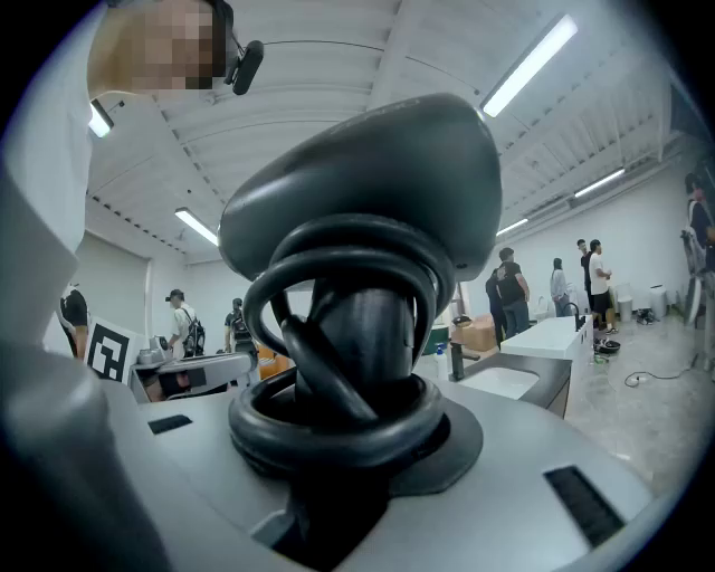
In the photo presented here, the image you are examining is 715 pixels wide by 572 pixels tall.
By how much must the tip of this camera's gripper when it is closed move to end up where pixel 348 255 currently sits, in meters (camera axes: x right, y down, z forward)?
(0.003, -0.067, -0.036)

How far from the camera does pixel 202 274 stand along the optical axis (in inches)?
120.00

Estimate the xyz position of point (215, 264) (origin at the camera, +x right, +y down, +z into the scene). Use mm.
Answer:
(-3265, -549, 3164)

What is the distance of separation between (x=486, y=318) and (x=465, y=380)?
320.4 cm

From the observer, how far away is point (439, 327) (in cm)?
348.5

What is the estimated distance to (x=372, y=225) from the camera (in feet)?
0.236

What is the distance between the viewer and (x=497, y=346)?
2667mm

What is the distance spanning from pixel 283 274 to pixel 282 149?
2094mm

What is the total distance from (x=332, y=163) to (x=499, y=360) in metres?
1.187

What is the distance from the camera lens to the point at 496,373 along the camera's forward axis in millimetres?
674

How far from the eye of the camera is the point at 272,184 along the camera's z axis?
8.0cm

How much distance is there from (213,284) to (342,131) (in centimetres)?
440.8

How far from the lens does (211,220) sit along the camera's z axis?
214.8cm

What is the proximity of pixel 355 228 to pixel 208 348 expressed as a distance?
4.457m

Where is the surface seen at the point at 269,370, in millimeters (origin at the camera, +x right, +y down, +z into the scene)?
(-1571, 1471, 2642)

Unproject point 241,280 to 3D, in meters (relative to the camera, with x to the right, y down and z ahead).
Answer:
(-2.552, -0.159, 3.288)

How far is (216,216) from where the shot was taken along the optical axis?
2.086 meters

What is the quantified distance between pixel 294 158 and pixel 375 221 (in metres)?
0.060

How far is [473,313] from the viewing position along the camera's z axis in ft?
14.353
